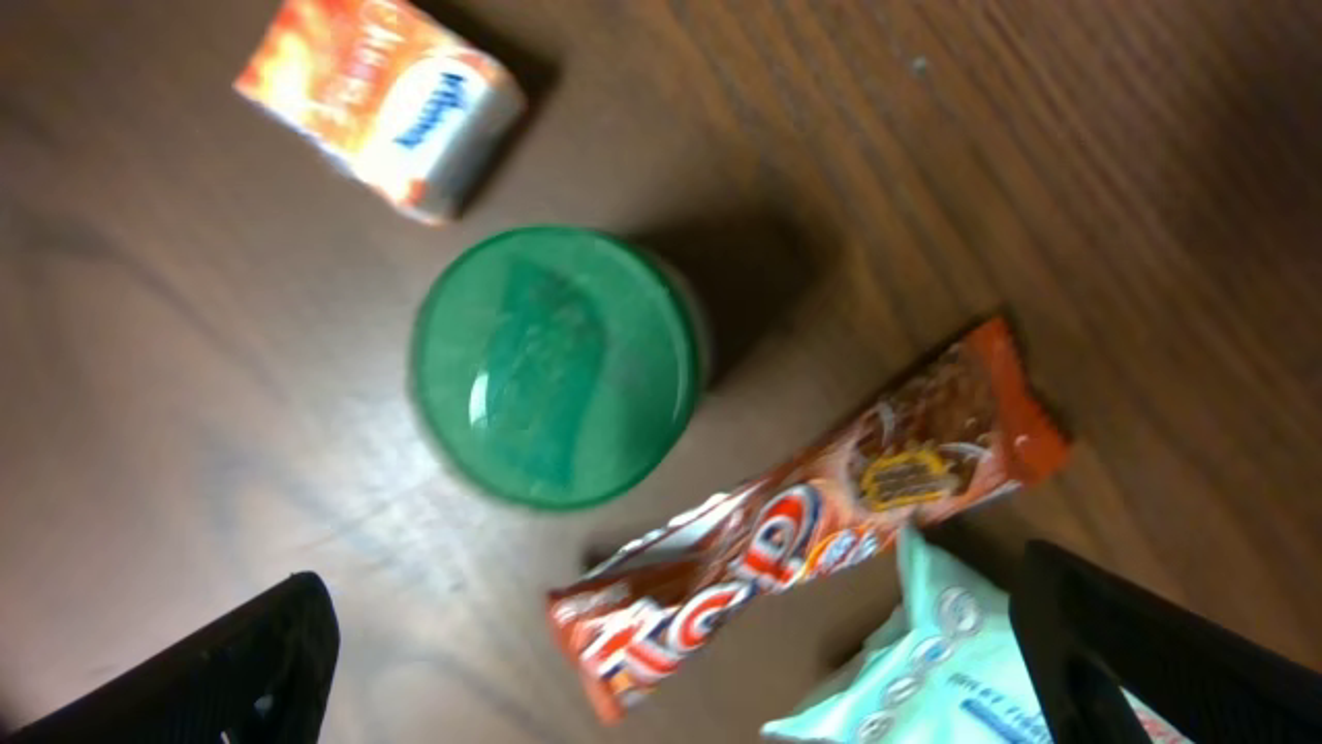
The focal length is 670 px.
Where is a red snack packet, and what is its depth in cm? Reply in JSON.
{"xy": [953, 441], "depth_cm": 20.4}
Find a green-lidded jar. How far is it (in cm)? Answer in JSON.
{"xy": [558, 331], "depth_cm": 14.3}
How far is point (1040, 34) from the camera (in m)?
0.200
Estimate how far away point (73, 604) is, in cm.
27.9
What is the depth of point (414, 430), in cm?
24.6
